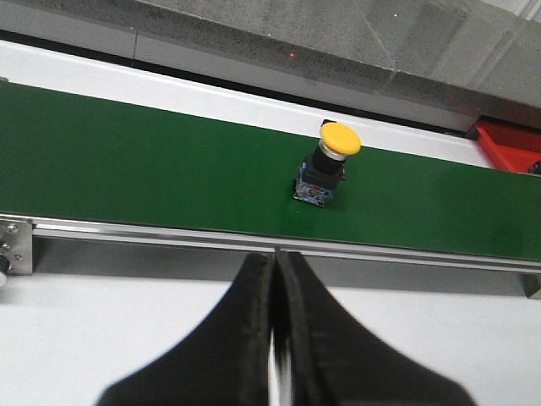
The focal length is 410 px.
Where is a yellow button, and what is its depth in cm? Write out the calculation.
Pixel: (339, 137)
Endpoints: (320, 128), (359, 148)
Apparent size = sqrt((359 - 320)^2 + (148 - 128)^2) = 44 px
Physical size ≈ 3.8 cm
Distance from the camera = focal length * physical size / apparent size = 410 * 3.8 / 44 = 35.4 cm
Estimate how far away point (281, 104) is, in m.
0.645
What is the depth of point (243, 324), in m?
0.079
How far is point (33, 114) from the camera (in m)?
0.360
